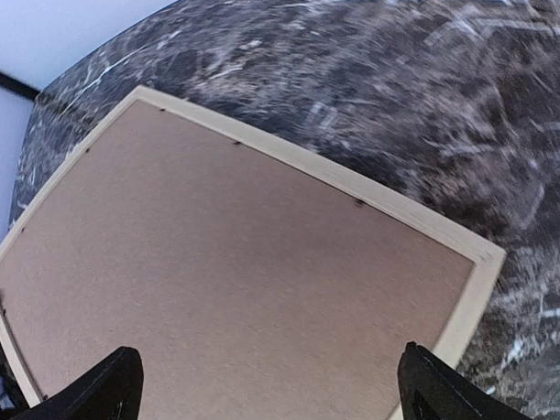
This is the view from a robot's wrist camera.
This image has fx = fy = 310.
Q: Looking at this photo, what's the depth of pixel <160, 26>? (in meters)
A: about 0.424 meters
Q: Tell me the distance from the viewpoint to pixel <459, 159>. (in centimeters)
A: about 22.7 centimeters
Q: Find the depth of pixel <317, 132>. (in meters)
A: about 0.280 meters
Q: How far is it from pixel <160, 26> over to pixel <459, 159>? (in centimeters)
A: about 47.0 centimeters
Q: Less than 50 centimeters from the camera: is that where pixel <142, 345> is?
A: yes
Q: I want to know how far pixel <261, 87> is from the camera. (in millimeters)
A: about 316 millimeters
